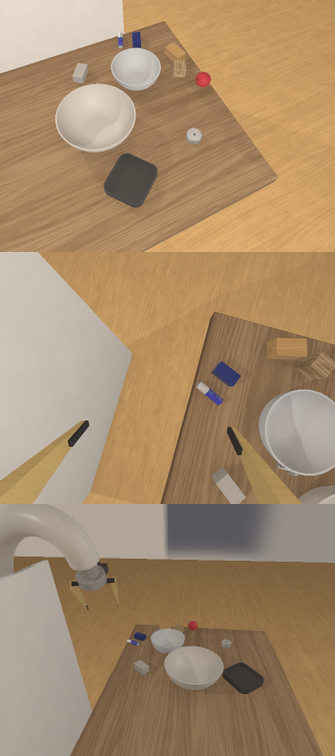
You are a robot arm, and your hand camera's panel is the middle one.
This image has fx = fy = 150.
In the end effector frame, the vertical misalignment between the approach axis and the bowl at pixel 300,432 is 4.5 in down.
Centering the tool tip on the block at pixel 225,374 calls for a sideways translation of 4.0 in right.
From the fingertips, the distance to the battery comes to 7.0 in.
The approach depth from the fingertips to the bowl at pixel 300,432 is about 5.5 in.
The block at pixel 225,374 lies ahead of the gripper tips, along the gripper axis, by 6.5 in.
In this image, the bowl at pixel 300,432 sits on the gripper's right.
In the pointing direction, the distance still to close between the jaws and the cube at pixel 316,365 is 6.5 in.
